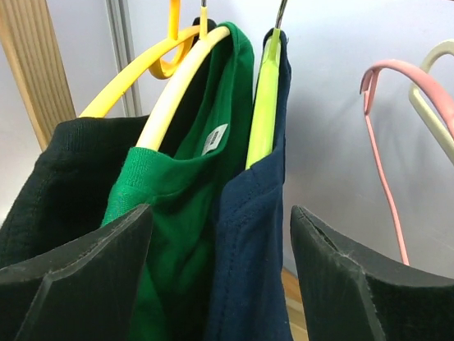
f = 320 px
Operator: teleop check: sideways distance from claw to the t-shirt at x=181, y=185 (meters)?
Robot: left by 0.023 meters
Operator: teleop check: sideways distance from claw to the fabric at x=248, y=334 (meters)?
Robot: right by 0.012 meters
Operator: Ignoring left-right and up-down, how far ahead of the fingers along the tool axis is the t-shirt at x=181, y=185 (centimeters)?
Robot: about 3.0 centimeters
